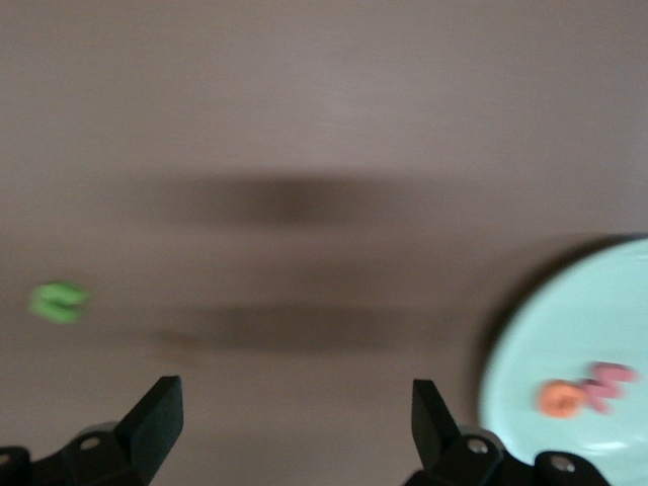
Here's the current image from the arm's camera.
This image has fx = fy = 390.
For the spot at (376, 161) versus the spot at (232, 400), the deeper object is the spot at (232, 400).
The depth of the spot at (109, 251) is twenty-five centimetres.
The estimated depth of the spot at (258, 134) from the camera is twenty-three centimetres.
